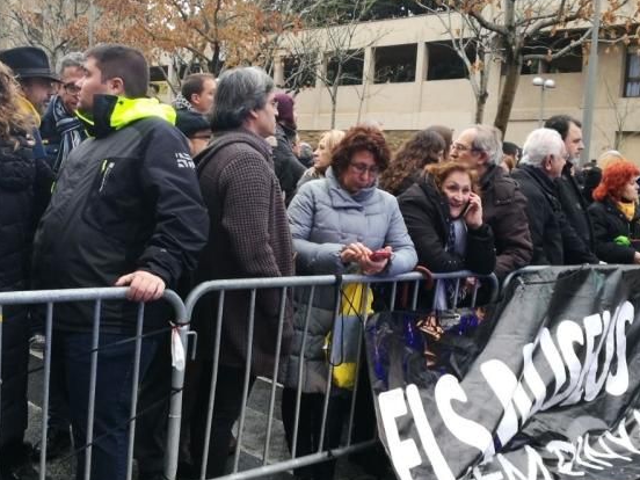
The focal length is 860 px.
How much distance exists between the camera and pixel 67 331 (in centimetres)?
324

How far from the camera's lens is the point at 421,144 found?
519cm

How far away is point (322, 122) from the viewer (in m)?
46.4

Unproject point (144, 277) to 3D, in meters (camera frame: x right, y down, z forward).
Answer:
(-0.64, 0.14, 3.09)

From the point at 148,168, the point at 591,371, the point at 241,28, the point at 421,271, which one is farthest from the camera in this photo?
the point at 241,28

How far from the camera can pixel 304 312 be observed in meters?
4.03

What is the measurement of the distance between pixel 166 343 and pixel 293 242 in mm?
924

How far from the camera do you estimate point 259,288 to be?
12.2 ft

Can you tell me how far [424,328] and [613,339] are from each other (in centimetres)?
179

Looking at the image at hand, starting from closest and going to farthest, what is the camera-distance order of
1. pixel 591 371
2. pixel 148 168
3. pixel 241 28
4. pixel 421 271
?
pixel 148 168 → pixel 421 271 → pixel 591 371 → pixel 241 28

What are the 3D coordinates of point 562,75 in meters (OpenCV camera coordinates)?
(10.36, -6.99, 36.79)

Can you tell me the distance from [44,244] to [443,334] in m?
2.01

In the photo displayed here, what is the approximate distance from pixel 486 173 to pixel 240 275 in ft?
6.42

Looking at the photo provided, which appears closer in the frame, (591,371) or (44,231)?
(44,231)

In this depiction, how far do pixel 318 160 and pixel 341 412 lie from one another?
1965 millimetres

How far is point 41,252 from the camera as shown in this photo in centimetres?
334

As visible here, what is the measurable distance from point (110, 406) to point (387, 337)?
1392 millimetres

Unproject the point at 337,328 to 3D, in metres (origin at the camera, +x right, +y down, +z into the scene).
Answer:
(0.09, 0.42, 4.08)

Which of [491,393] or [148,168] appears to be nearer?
[148,168]

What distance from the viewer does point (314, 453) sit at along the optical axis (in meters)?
4.15

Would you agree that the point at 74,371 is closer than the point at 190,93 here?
Yes

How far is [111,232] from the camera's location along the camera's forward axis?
3.31 meters

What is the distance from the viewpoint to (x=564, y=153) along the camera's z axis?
5683 mm
